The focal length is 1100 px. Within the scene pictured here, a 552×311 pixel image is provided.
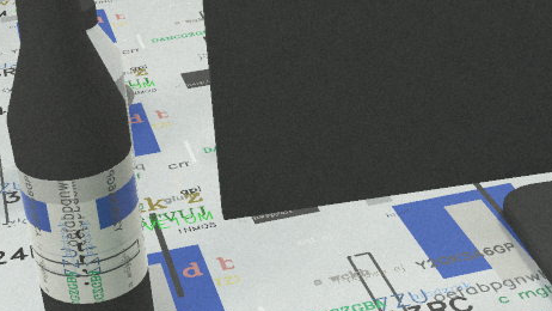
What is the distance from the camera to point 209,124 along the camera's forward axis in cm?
82.5

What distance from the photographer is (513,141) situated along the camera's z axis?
1.921 ft

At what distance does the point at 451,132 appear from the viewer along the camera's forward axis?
57.5cm

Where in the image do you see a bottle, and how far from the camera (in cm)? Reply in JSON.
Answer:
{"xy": [74, 159], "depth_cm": 52.9}

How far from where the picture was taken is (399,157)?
0.576 meters

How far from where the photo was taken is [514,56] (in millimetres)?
561

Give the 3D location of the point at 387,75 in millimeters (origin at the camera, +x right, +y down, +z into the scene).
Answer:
(56, -40, 552)

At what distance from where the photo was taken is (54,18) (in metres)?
0.509

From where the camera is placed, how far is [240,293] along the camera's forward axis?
63.8 centimetres

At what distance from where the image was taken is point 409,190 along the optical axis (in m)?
0.588
